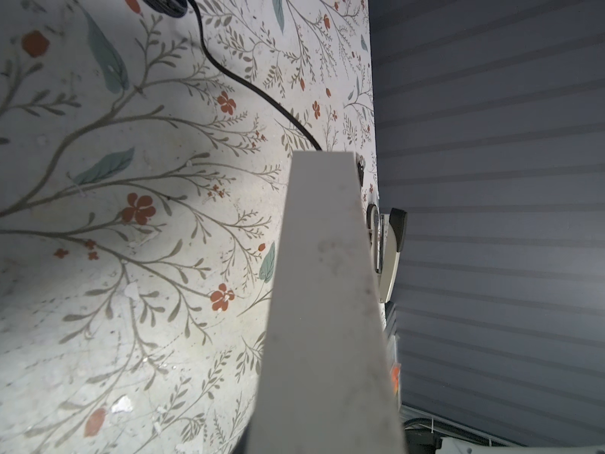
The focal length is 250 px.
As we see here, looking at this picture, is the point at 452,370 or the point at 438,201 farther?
the point at 452,370

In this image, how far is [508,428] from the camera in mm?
521

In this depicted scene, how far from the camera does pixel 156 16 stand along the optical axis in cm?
14.1

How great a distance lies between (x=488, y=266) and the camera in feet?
1.548

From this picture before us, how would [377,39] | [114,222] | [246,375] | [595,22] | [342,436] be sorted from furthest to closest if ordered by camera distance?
[377,39] → [595,22] → [246,375] → [114,222] → [342,436]

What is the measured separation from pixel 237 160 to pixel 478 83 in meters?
0.459

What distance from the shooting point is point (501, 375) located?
504mm

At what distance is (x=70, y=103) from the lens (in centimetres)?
11.3

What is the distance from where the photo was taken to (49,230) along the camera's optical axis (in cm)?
11.0

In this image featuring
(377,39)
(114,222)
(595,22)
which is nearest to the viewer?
(114,222)

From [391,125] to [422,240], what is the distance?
0.769 ft

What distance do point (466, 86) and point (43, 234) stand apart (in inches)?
21.97

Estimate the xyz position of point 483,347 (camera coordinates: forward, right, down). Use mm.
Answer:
(511, 381, 236)

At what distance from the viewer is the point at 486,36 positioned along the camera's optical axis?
40.1 cm

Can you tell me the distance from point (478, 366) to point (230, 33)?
0.685 m

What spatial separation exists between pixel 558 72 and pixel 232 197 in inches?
20.30

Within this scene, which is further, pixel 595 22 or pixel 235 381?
pixel 595 22

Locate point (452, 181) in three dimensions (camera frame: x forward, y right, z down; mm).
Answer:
(474, 292, -81)

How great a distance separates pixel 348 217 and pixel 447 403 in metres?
0.731

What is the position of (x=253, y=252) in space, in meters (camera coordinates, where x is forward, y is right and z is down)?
(0.205, -0.038, 0.019)

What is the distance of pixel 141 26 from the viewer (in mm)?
135

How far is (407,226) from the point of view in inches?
21.26

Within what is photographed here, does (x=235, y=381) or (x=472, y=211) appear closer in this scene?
(x=235, y=381)
